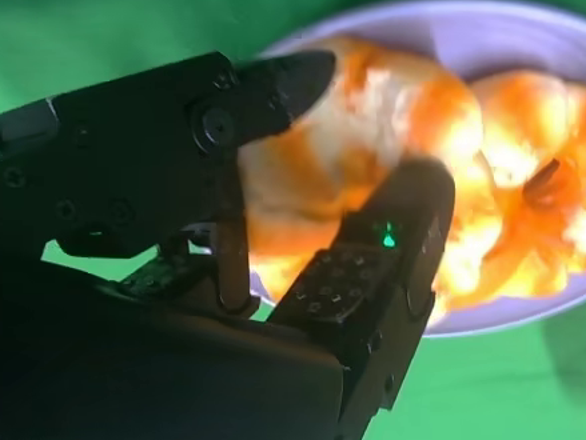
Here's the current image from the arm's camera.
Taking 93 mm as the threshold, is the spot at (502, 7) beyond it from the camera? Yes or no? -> Yes.
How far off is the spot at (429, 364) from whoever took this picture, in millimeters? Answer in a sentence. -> From the lens, the spot at (429, 364) is about 356 mm away.
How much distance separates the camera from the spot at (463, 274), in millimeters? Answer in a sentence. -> The distance from the camera to the spot at (463, 274) comes out to 164 mm.
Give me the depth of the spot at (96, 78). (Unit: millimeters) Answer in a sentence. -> Judging by eye, the spot at (96, 78) is 196 mm from the camera.
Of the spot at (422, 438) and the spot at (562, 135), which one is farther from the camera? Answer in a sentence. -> Given the spot at (562, 135) and the spot at (422, 438), the farther one from the lens is the spot at (422, 438).
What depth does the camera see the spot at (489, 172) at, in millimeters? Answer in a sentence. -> The distance from the camera to the spot at (489, 172) comes out to 162 mm.
